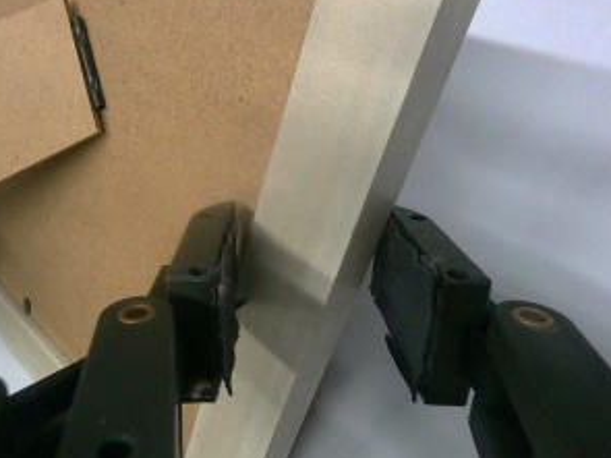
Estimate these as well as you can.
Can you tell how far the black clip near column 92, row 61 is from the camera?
around 0.144 metres
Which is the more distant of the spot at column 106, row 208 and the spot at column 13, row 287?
the spot at column 13, row 287
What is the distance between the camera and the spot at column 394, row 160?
around 0.086 metres
